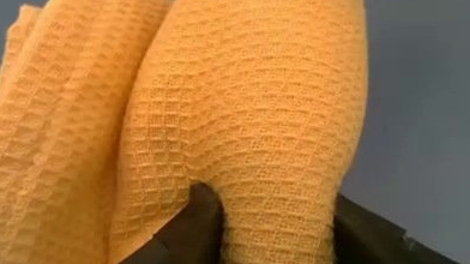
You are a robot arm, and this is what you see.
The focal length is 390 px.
Robot, is the towel @ (x=251, y=105) under 5.2 cm from your finger tips?
Yes
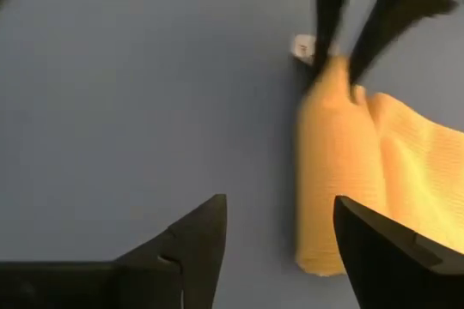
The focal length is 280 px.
Robot, is the roll @ (x=327, y=172) under 10 cm from your finger tips?
Yes
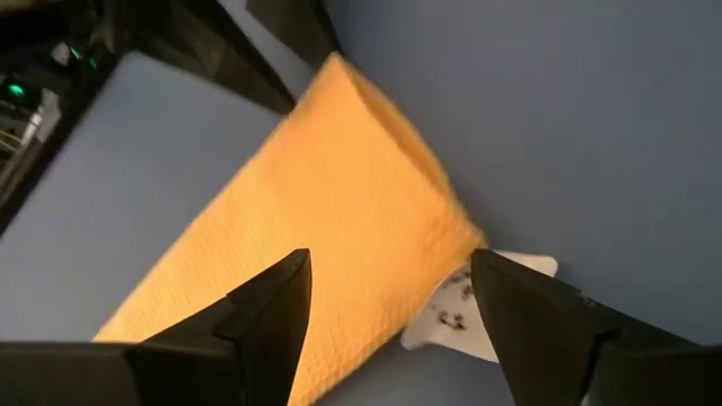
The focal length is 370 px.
Robot, is the small white tag @ (x=449, y=320) under 6 cm from your finger tips?
Yes
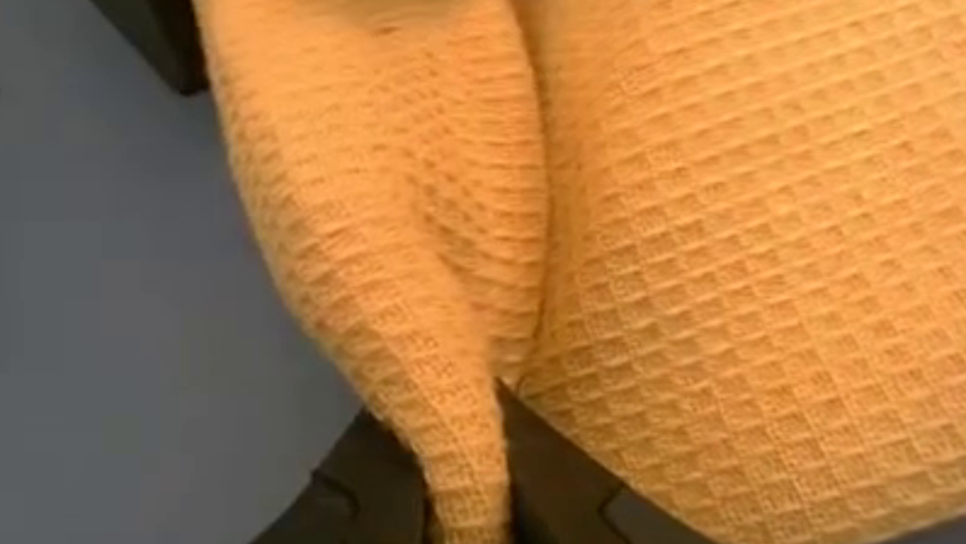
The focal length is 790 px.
Robot, is the towel @ (x=455, y=469) under 5 cm from your finger tips?
Yes
